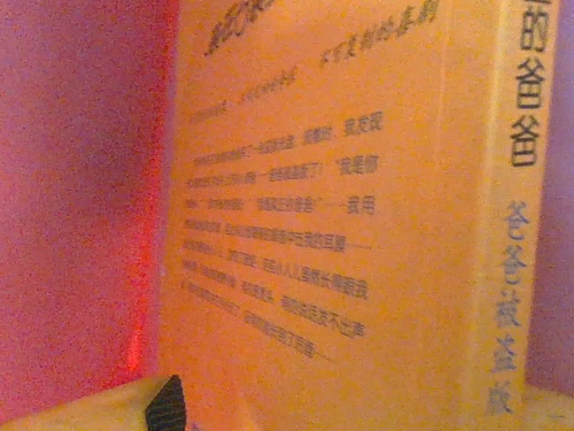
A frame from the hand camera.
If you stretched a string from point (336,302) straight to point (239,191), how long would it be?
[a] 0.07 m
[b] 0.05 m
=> b
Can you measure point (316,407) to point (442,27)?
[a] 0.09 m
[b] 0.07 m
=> b
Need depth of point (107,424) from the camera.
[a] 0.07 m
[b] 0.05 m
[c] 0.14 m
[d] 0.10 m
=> a
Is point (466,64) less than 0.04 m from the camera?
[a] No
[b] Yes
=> a
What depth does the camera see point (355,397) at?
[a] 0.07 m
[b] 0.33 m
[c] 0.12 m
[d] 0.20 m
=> a
